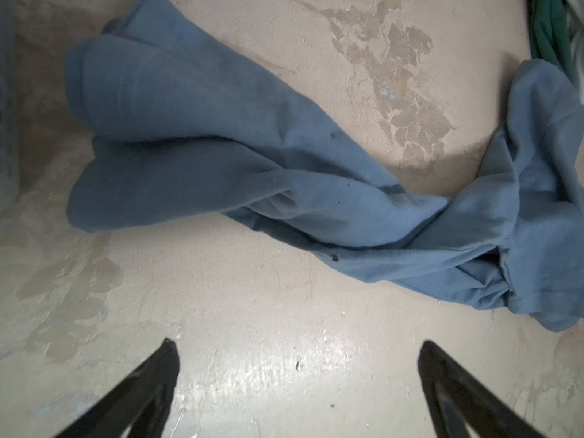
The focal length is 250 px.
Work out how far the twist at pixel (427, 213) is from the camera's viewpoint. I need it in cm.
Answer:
About 19.3 cm
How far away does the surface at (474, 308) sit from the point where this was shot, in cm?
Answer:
About 25.9 cm
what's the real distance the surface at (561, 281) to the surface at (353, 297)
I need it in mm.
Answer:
About 237 mm
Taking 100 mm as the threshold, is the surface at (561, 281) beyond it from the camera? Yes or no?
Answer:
Yes
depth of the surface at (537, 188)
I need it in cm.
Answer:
About 28.9 cm
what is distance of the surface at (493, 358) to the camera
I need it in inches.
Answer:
About 11.1 in
